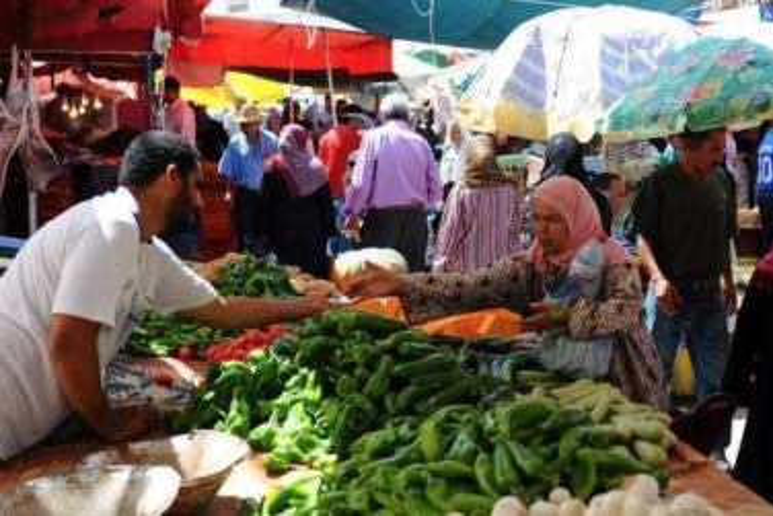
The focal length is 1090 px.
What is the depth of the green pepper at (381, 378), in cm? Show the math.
Opposite edges: (393, 357), (367, 397)
Real size: about 17.2 cm
Size in the image = sqrt((393 - 367)^2 + (397 - 357)^2) = 48 px
Distance = focal length * real size / size in the image = 1090 * 17.2 / 48 = 390.6 cm
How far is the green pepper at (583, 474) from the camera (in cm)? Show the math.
Opposite edges: (589, 448), (574, 496)
Real size: about 13.8 cm
Size in the image = sqrt((589 - 574)^2 + (496 - 448)^2) = 50 px
Distance = focal length * real size / size in the image = 1090 * 13.8 / 50 = 300.8 cm
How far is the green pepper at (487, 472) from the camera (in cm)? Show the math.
Opposite edges: (482, 451), (494, 497)
Real size: about 12.8 cm
Size in the image = sqrt((494 - 482)^2 + (497 - 451)^2) = 48 px
Distance = focal length * real size / size in the image = 1090 * 12.8 / 48 = 290.7 cm
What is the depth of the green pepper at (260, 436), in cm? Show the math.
Opposite edges: (247, 436), (277, 436)
Real size: about 10.6 cm
Size in the image = 277 - 247 = 30 px
Distance = focal length * real size / size in the image = 1090 * 10.6 / 30 = 385.1 cm
